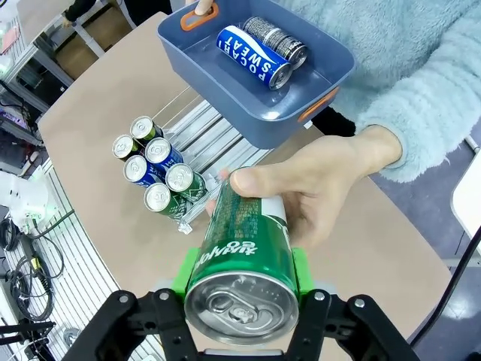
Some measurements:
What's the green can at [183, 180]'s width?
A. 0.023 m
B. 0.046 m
B
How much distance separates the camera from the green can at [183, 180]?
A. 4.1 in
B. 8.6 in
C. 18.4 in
C
